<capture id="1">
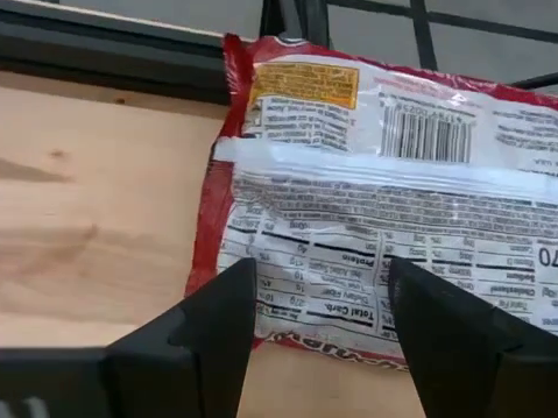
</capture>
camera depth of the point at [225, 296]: 0.078 m
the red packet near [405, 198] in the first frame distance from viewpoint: 0.108 m
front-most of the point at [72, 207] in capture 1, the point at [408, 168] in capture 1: the point at [408, 168] in capture 1
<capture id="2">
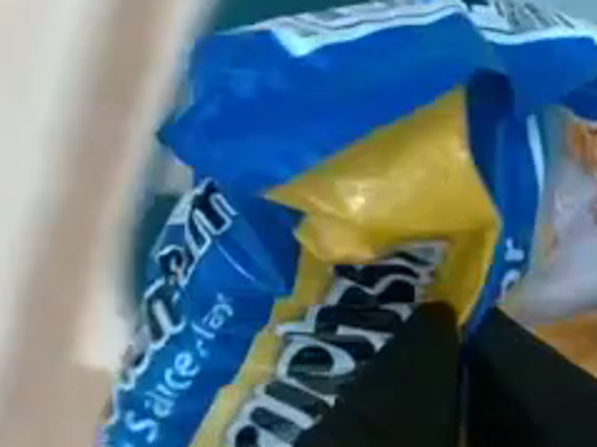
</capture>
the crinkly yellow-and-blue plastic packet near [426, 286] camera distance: 0.108 m
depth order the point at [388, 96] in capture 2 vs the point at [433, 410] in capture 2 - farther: the point at [388, 96] in capture 2
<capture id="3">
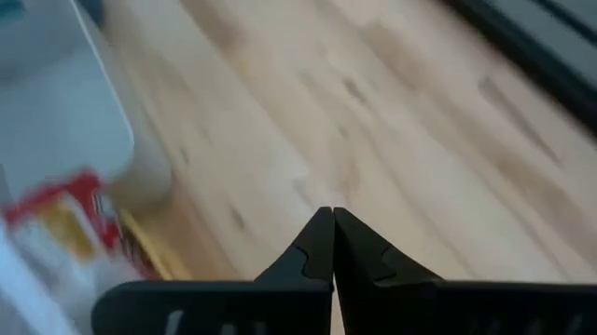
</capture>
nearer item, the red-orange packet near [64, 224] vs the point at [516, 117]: the red-orange packet near [64, 224]
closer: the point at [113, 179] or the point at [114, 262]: the point at [114, 262]
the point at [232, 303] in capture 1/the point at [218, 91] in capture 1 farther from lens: the point at [218, 91] in capture 1
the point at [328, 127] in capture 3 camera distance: 0.273 m
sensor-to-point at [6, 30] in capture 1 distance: 0.154 m
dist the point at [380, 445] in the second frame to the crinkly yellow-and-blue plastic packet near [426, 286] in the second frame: 0.044 m
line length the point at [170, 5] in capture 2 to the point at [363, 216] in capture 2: 0.291 m
